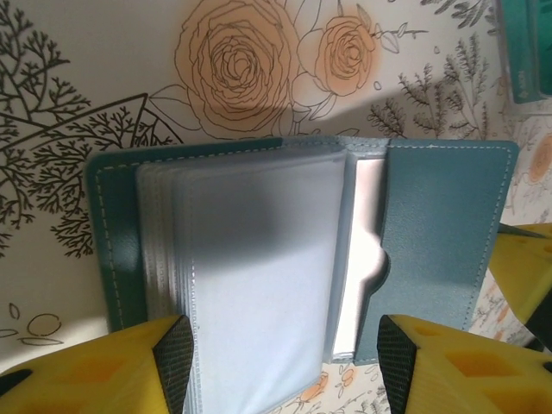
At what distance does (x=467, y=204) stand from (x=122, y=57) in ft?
0.414

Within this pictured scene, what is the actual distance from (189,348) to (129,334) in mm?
18

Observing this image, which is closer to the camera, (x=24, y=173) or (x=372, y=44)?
(x=24, y=173)

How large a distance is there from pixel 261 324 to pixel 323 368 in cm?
9.0

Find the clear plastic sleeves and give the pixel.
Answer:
[260,276]

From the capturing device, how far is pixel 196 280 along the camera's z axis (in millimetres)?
89

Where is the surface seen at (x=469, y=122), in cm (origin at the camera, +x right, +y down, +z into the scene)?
(10.1, -4.5, 17.7)

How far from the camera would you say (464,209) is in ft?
0.426

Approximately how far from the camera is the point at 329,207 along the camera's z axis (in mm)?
108

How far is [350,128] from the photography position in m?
0.130

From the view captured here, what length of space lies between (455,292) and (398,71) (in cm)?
9.7

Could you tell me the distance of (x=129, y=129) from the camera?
0.283ft

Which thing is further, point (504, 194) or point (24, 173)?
point (504, 194)

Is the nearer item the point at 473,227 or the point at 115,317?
the point at 115,317

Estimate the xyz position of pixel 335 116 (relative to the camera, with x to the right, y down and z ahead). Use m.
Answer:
(0.021, -0.033, 0.123)

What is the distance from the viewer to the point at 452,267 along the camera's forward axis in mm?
140

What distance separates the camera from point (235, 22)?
0.092 metres

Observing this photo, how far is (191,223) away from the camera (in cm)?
8.4
